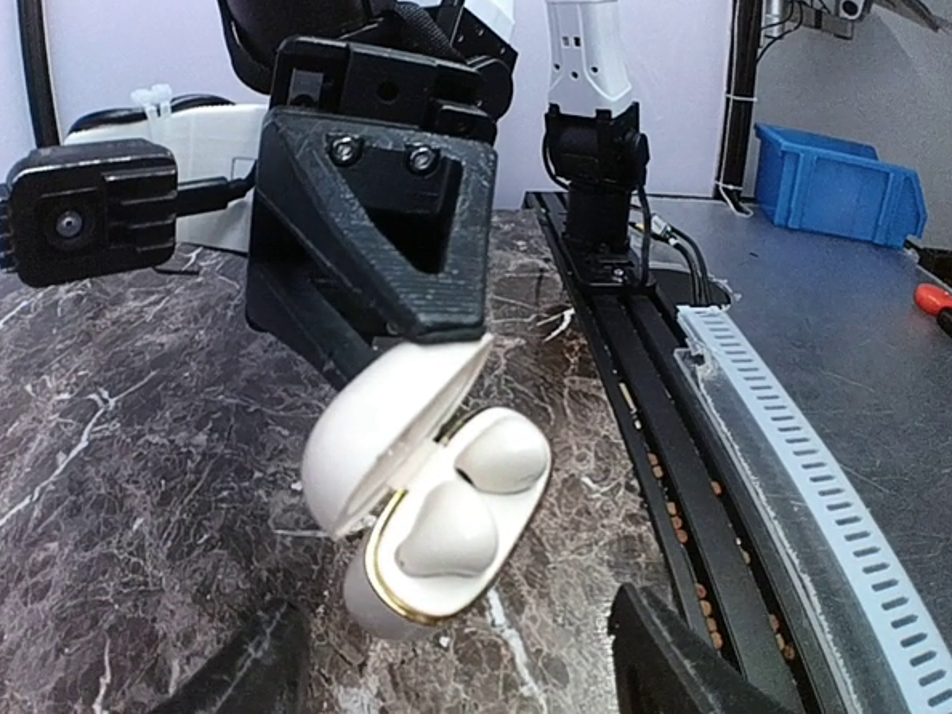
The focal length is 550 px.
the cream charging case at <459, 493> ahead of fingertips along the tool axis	10 mm
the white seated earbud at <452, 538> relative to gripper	2 mm to the left / 23 mm up / 0 mm forward
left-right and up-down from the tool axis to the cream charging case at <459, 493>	1 mm to the left / 24 mm up
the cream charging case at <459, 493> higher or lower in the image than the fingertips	higher
